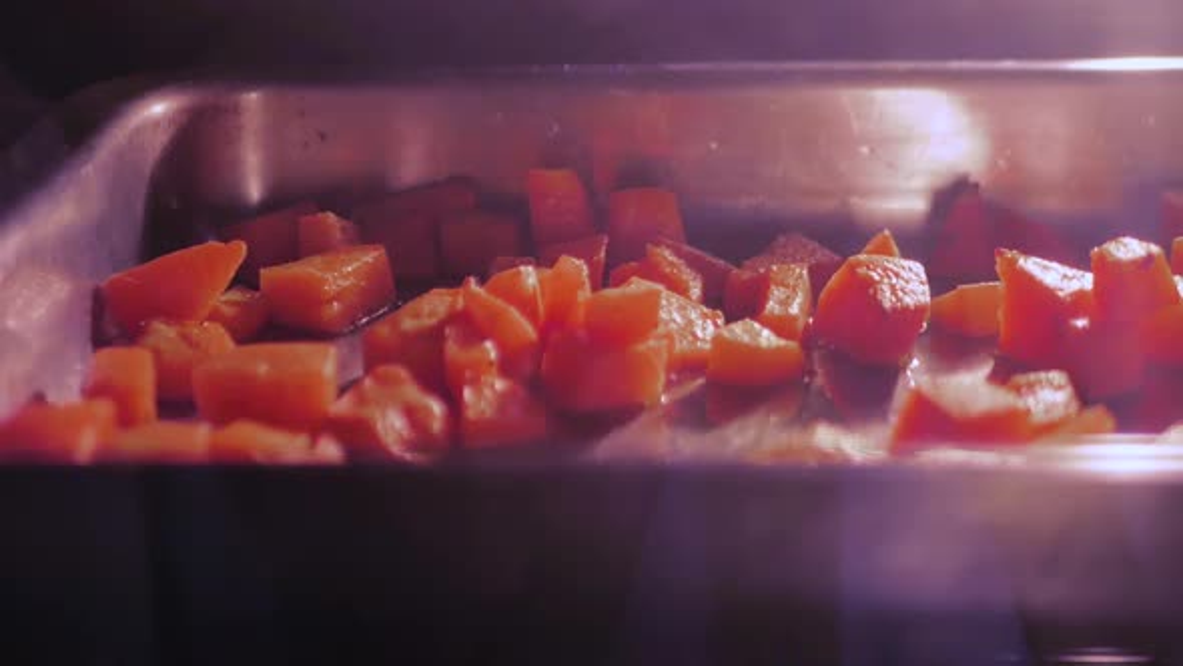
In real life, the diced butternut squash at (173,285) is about 3.3 centimetres long.
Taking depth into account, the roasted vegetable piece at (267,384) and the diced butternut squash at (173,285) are 5.7 centimetres apart.
